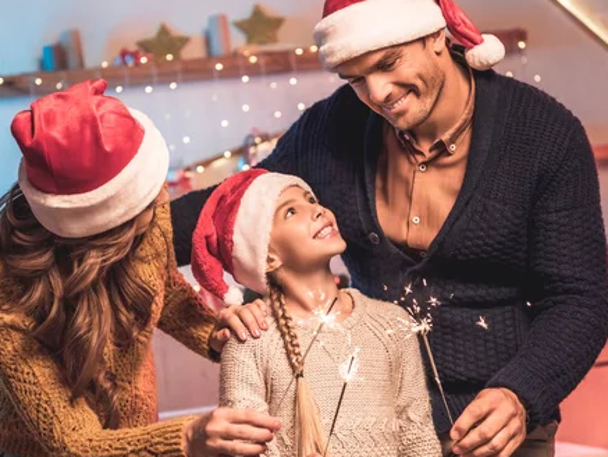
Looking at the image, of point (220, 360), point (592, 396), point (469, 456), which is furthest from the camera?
point (592, 396)

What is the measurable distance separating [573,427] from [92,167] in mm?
2662

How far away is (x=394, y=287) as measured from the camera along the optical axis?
217cm

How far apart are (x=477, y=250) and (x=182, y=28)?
275cm

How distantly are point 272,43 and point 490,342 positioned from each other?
2707mm

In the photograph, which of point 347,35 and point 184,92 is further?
point 184,92

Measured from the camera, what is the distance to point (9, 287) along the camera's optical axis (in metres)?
1.91

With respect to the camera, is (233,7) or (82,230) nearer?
(82,230)

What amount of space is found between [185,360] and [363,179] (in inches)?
70.2

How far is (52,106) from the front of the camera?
1.88 metres

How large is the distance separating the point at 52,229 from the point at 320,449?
0.55 metres

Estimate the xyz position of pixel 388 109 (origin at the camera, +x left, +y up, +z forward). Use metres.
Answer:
(-0.15, 0.21, 2.05)

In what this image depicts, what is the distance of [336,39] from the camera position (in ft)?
6.93

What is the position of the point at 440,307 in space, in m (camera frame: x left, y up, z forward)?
(-0.25, -0.14, 2.14)

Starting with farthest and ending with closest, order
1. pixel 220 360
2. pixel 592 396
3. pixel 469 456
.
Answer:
1. pixel 592 396
2. pixel 220 360
3. pixel 469 456

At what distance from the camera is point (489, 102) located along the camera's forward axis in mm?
2145

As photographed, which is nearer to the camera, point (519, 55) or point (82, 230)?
point (82, 230)

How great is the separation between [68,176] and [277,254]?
0.41m

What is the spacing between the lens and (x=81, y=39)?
4518 mm

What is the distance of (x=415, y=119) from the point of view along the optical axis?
2.05m

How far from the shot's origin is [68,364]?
190 cm

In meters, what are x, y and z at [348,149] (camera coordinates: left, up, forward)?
(-0.09, 0.15, 2.27)

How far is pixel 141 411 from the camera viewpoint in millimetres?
2036
